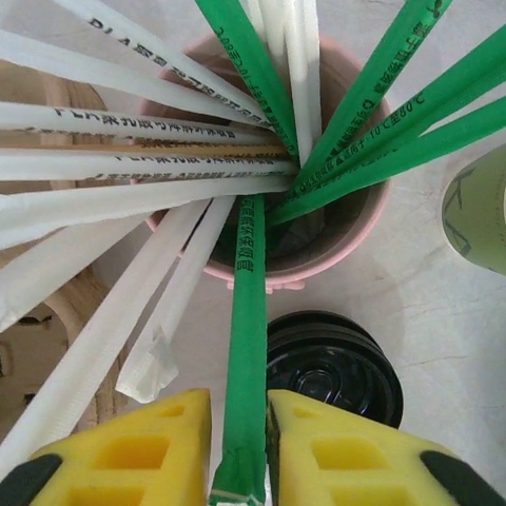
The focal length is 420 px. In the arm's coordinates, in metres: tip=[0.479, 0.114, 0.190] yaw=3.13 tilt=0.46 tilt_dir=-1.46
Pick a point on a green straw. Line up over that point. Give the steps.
Green straw: at (238, 484)
Going straight down, the gripper lands at: (238, 410)
Offset right in the image ≈ 0.002 m
Offset up in the image ≈ -0.003 m
Image right, in the arm's axes = (cos(yaw), sin(yaw)) = (cos(3.13), sin(3.13)) = (-1.000, 0.012)
Image up, in the arm's axes = (-sin(yaw), cos(yaw)) = (-0.012, -1.000)
Move = offset right · image right + offset up · image up = 0.002 · (-1.000, 0.012) + (-0.003) · (-0.012, -1.000) = (-0.002, 0.003) m
Target = tip + move = (0.479, 0.114) + (-0.002, 0.003) = (0.477, 0.117) m
Distance to move = √((-0.002)² + 0.003²) = 0.004 m
Lined up before moving (within 0.02 m)? 0.004 < 0.02, so yes
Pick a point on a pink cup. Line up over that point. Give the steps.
Pink cup: at (290, 276)
Going straight down, the gripper lands at: (238, 410)
Offset right in the image ≈ 0.016 m
Offset up in the image ≈ 0.026 m
Image right, in the arm's axes = (cos(yaw), sin(yaw)) = (cos(3.13), sin(3.13)) = (-1.000, 0.012)
Image up, in the arm's axes = (-sin(yaw), cos(yaw)) = (-0.012, -1.000)
Move = offset right · image right + offset up · image up = 0.016 · (-1.000, 0.012) + 0.026 · (-0.012, -1.000) = (-0.016, -0.026) m
Target = tip + move = (0.479, 0.114) + (-0.016, -0.026) = (0.463, 0.088) m
Distance to move = √((-0.016)² + (-0.026)²) = 0.031 m
Lined up before moving (within 0.02 m)? 0.031 ≥ 0.02, so no
